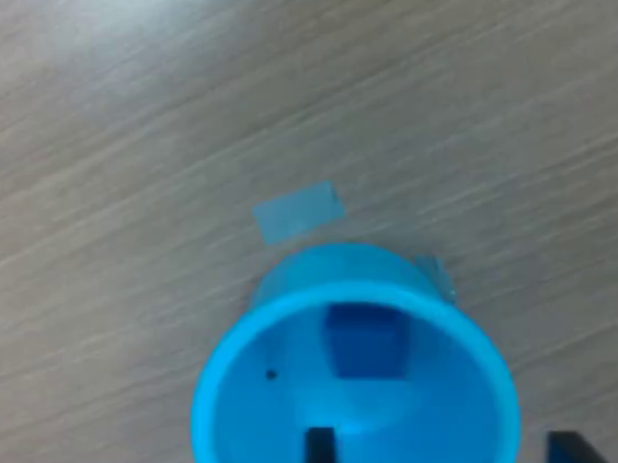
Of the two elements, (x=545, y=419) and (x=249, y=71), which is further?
(x=545, y=419)

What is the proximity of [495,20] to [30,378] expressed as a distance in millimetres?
235

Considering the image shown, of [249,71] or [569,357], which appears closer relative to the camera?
[249,71]

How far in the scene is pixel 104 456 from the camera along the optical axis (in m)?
0.295

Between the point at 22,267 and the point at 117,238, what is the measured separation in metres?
0.041

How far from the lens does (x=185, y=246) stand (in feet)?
0.883

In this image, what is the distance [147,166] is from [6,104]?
57 mm

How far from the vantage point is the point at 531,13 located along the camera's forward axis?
24.3 centimetres

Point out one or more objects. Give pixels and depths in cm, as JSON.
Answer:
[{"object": "dark-blue cube", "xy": [365, 342], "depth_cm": 24.2}, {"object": "cup", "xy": [232, 407], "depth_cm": 23.0}]

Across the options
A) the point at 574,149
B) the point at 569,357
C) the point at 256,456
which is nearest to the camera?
the point at 256,456

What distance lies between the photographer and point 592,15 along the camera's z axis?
0.242 metres

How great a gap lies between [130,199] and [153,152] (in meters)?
0.021

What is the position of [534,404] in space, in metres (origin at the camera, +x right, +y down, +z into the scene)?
(0.094, 0.072, 0.282)

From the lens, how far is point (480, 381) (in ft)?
0.693

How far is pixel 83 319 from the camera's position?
0.914 feet

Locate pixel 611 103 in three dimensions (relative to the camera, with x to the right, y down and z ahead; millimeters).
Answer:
(112, -47, 250)

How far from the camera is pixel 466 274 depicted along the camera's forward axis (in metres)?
0.268

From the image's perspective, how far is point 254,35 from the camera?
0.812 feet
